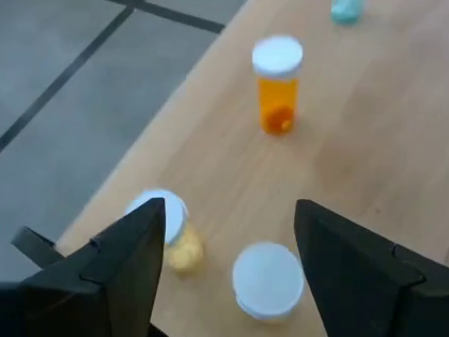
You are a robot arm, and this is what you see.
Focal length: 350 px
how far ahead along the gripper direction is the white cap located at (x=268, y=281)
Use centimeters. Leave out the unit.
0.6
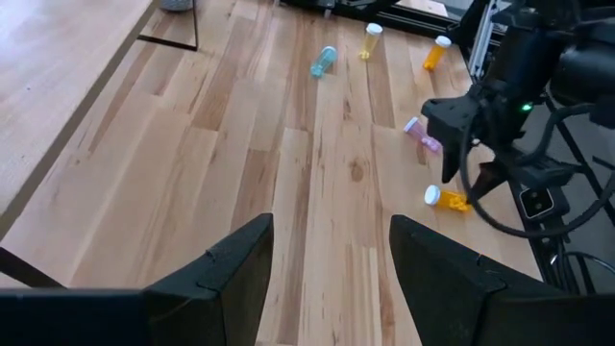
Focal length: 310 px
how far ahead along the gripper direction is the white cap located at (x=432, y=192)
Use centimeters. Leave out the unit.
29.6
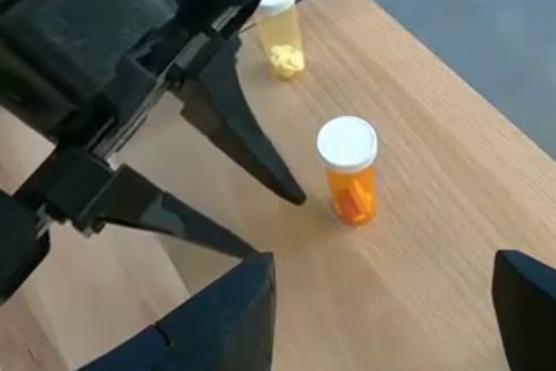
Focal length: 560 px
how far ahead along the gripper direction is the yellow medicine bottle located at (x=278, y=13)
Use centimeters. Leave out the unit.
22.4
